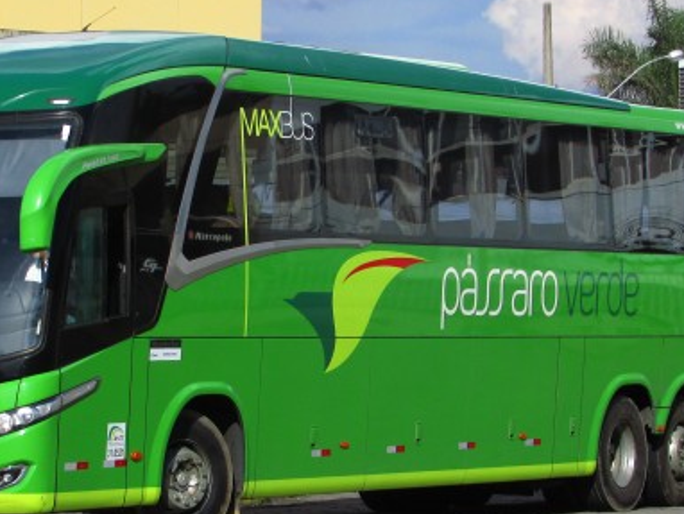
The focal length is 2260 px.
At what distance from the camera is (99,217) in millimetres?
15814

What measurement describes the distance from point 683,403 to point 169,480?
8.33m

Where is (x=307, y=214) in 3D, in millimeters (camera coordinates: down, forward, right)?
(-339, 17817, -275)

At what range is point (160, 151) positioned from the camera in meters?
16.1

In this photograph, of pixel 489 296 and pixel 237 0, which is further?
pixel 237 0

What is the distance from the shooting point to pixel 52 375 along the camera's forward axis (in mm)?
15346

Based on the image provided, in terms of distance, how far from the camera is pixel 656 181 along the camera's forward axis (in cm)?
2277

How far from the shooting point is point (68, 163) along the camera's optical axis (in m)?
15.1

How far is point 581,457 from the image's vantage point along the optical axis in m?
21.7

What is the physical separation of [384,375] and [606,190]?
410 centimetres

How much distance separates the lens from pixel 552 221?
2109 centimetres

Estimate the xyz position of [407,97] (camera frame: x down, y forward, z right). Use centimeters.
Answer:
(-135, 1923, 55)

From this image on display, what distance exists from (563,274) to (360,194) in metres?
3.33

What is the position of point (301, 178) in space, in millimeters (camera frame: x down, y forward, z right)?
(-620, 17770, -317)

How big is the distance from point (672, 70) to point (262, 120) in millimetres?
48598

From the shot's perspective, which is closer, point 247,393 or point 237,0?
point 247,393

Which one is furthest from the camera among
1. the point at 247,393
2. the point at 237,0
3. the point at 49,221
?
the point at 237,0

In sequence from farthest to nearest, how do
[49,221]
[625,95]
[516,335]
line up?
[625,95], [516,335], [49,221]

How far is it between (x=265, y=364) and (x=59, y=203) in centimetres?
278

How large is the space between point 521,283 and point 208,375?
4.55m

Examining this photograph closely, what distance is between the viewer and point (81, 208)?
15.6 meters

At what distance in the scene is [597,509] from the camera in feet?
73.5
